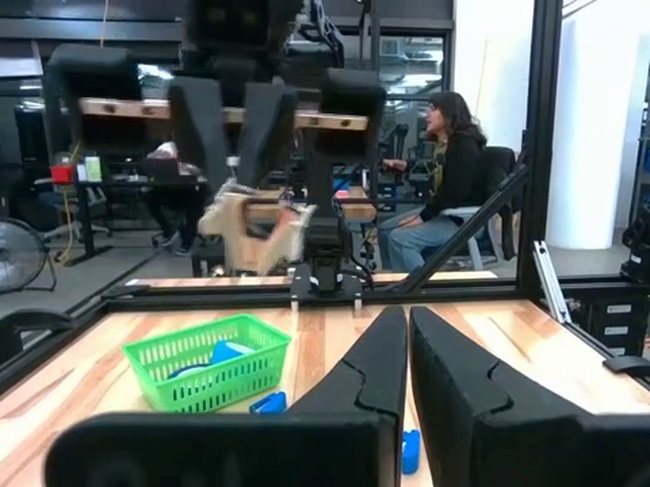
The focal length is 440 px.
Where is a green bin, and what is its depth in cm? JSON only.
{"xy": [201, 391], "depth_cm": 43.6}
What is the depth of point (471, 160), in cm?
236.9
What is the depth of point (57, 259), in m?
4.05
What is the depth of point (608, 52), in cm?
402.8
